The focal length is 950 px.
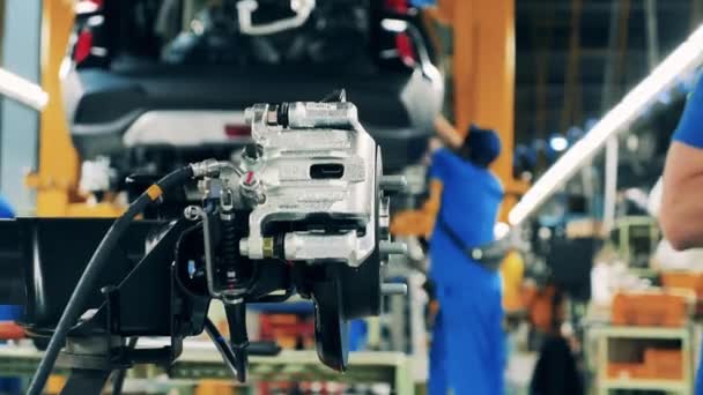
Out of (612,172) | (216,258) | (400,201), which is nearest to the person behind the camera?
(216,258)

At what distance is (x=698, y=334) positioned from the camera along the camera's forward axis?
479cm

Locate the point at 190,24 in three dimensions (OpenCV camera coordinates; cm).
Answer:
(-99, -106, 581)

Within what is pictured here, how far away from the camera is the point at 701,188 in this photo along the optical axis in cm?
170

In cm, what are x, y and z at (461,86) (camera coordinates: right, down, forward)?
(72, -73, 619)

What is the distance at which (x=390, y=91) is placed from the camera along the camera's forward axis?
3604 millimetres

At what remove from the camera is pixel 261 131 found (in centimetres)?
134

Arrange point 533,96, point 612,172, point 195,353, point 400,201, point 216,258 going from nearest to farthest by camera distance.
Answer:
point 216,258
point 195,353
point 400,201
point 612,172
point 533,96

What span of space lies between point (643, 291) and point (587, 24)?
13596 millimetres

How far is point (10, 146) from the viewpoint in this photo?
673 cm

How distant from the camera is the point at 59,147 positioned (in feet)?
17.4

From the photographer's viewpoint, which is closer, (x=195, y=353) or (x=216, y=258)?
(x=216, y=258)

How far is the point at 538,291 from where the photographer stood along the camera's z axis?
226 inches

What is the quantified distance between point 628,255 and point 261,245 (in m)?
8.24

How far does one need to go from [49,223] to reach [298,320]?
12.6 ft

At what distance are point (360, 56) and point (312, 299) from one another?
2.46 m

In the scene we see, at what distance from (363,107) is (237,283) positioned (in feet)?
7.42

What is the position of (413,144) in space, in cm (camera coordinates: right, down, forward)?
(24, -20, 365)

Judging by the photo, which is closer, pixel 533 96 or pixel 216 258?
pixel 216 258

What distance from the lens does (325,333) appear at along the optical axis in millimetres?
1441

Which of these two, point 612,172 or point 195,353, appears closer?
point 195,353

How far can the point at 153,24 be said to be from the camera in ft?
13.3

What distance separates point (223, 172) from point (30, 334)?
19.7 inches
